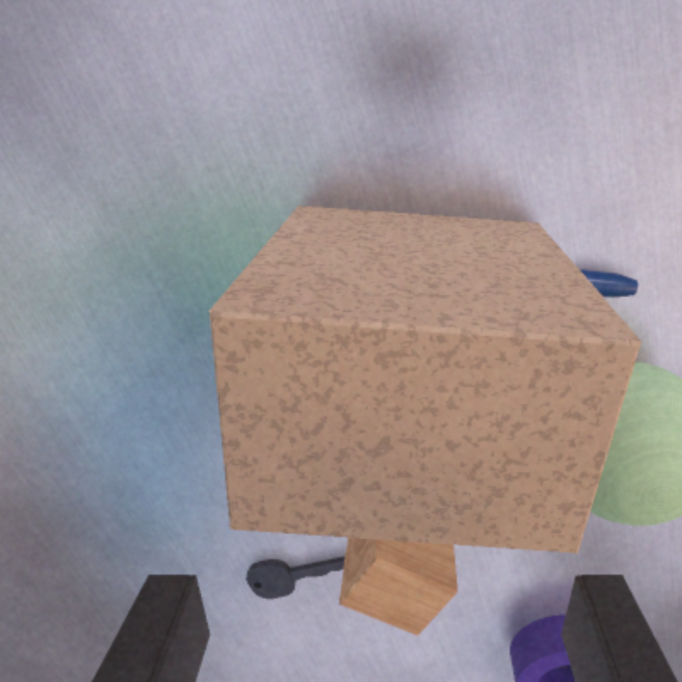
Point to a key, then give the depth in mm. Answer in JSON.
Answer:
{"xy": [285, 577], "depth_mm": 259}

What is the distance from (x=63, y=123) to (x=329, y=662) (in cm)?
27.6

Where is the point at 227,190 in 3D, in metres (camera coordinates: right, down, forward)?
(-0.037, -0.050, 0.186)

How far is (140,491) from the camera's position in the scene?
25.0cm

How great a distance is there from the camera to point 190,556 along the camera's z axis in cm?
26.5

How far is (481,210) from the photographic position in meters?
0.178

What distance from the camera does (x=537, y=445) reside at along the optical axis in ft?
0.353

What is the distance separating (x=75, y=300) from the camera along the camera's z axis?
21.1 cm

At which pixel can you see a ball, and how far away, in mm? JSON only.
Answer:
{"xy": [658, 450], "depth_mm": 152}

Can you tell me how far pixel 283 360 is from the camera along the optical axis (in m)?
0.106

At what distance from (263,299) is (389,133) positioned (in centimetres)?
9.0

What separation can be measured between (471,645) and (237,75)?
10.93 inches

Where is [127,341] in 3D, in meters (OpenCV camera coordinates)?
(-0.081, 0.001, 0.216)

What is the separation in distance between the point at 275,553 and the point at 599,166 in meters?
0.213

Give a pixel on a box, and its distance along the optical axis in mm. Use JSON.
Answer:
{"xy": [416, 382], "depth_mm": 104}

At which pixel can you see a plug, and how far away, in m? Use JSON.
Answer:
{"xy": [611, 283], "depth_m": 0.175}

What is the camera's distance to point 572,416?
0.341 feet

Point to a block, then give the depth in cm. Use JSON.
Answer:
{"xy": [398, 580], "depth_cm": 20.2}

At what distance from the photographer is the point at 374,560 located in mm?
199
